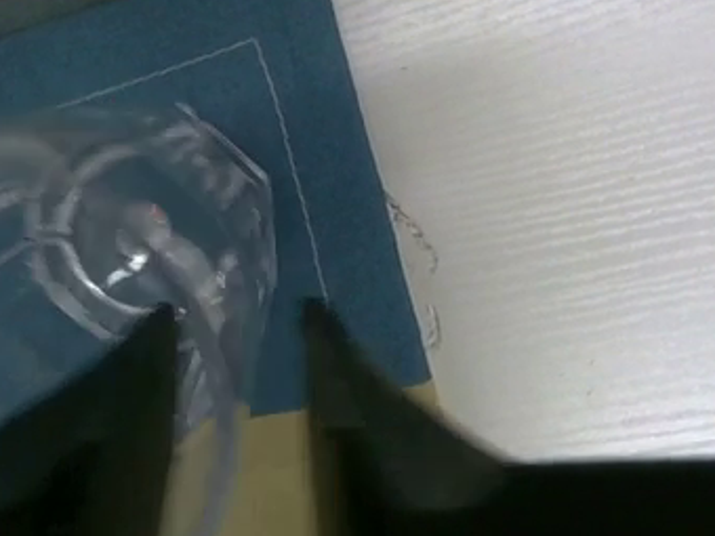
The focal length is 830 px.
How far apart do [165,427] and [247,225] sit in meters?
0.088

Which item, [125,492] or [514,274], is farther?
[514,274]

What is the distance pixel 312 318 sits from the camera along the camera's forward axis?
0.140 metres

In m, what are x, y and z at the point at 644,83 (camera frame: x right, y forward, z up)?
(0.065, 0.193, 0.042)

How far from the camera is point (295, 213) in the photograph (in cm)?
20.5

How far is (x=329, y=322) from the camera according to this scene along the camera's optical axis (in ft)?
0.423

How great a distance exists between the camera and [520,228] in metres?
0.203

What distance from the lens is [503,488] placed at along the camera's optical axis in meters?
0.035

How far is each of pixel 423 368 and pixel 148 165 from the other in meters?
0.084

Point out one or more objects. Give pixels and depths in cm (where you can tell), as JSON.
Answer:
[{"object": "clear glass", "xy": [17, 270]}, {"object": "placemat", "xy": [123, 47], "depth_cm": 19.8}]

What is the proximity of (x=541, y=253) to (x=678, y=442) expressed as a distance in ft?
0.189

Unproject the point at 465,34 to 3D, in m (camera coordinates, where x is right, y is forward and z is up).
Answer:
(0.025, 0.194, 0.054)

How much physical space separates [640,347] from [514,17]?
0.276 feet

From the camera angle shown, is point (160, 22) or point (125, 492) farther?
point (160, 22)

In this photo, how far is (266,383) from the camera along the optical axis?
216 millimetres

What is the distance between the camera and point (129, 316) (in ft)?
0.674

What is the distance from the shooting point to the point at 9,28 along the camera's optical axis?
0.200 metres
